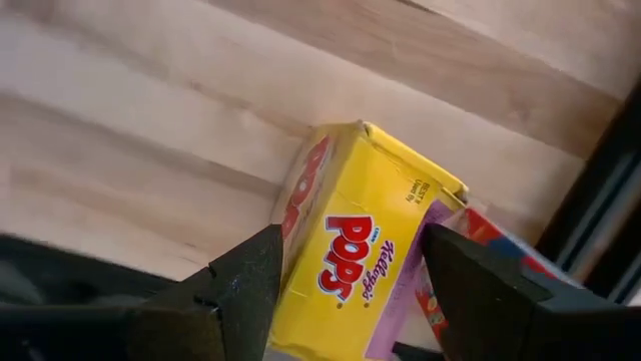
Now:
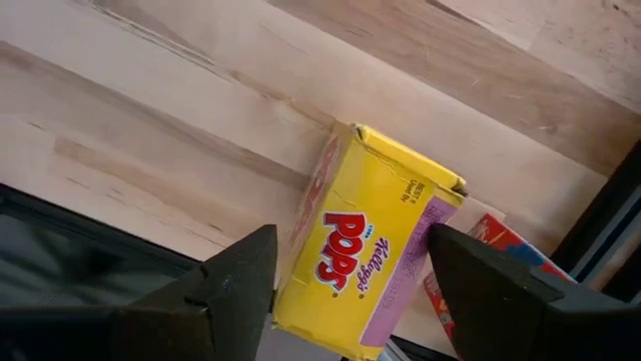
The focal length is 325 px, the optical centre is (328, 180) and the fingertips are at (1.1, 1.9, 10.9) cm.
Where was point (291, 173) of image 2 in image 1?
[263, 184]
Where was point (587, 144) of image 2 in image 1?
[562, 128]
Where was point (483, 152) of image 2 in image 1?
[458, 144]
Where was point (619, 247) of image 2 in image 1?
[602, 229]
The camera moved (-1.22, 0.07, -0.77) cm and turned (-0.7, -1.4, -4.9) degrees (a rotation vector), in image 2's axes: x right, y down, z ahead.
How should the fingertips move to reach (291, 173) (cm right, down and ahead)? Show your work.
In image 1: (263, 184)
Lens distortion: small
Corrected for the turn = (263, 184) rotated by (0.7, 1.4, 4.9) degrees = (271, 175)
Disparity in x = 271 - 291 = -20 px
Pixels from centre = 271 - 328 = -57 px
Depth = (focal length * move right - pixels from centre * move ahead) / disparity = (325 * (-1.22) - (-57) * (-0.77)) / (-20) = (-396.5 - 43.89) / (-20) = -440.39 / (-20) = 22.0 cm
Right of the camera = (x - centre x) * depth / focal length = (291 - 328) * 22.0 / 325 = -2.5 cm
Down from the camera = (y - centre y) * depth / focal length = (173 - 180) * 22.0 / 325 = -0.5 cm
Offset = (right, down, depth) - fingertips = (-2.5, -0.5, 22.0) - (1.1, 1.9, 10.9) = (-3.6, -2.4, 11.1) cm
Between the fingers? no
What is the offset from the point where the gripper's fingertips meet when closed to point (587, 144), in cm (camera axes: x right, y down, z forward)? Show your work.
In image 1: (562, 128)
Lens distortion: small
Corrected for the turn = (562, 128) rotated by (0.7, 1.4, 4.9) degrees = (579, 144)
Disparity in x = 579 - 587 = -8 px, too small to triangulate
Estimated depth: about 22.2 cm
Right of the camera: about 17.9 cm
Down from the camera: about -2.5 cm
Offset = (right, down, depth) - fingertips = (17.9, -2.5, 22.2) - (1.1, 1.9, 10.9) = (16.8, -4.4, 11.3) cm
Between the fingers? no
